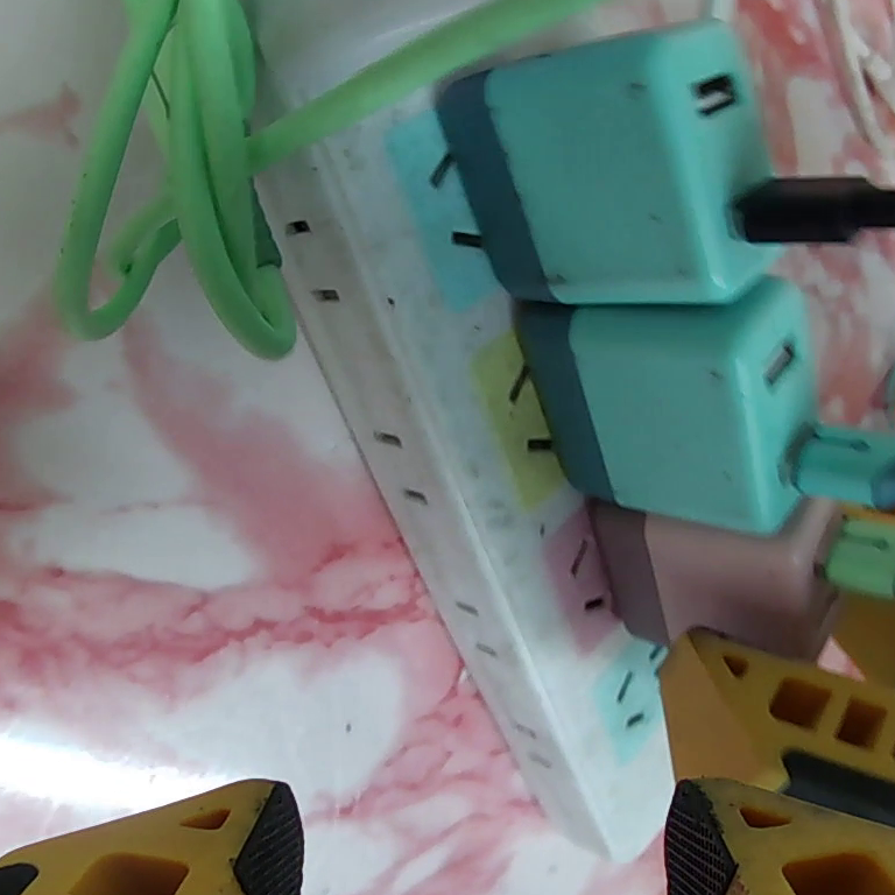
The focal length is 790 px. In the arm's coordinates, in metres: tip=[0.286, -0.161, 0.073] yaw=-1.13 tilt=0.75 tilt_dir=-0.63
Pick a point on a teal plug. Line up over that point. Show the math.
Teal plug: pixel (603, 157)
Going straight down, the gripper lands at: (212, 628)
Error right in the picture ~ 0.035 m
Error up in the picture ~ 0.081 m
Picture right, in the arm's axes = (cos(yaw), sin(yaw)) = (cos(-1.13), sin(-1.13)) = (0.427, -0.904)
Picture up, in the arm's axes = (-sin(yaw), cos(yaw)) = (0.904, 0.427)
Move = error right * picture right + error up * picture up = 0.035 * (0.427, -0.904) + 0.081 * (0.904, 0.427) = (0.088, 0.003) m
Target = tip + move = (0.286, -0.161) + (0.088, 0.003) = (0.374, -0.158) m
Length of the move = sqrt(0.088**2 + 0.003**2) = 0.088 m
Lined up to begin with (within 0.02 m)? 0.088 >= 0.02, so no
